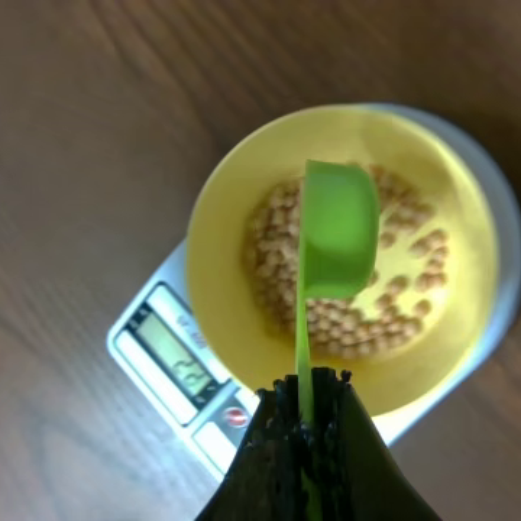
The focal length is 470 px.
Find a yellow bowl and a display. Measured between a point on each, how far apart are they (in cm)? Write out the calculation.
Yellow bowl: at (339, 132), depth ≈ 19.1 cm
Display: at (191, 377), depth ≈ 26.5 cm
Difference across the image ≈ 14.1 cm
Depth difference = 26.5 - 19.1 = 7.4 cm
Straight-line distance = √(difference across the image² + depth difference²) = √(14.1² + 7.4²) = 15.9 cm
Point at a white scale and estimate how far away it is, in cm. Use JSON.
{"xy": [157, 345], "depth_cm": 27.1}
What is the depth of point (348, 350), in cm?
21.3
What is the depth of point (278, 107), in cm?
27.0
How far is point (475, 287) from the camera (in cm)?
17.7
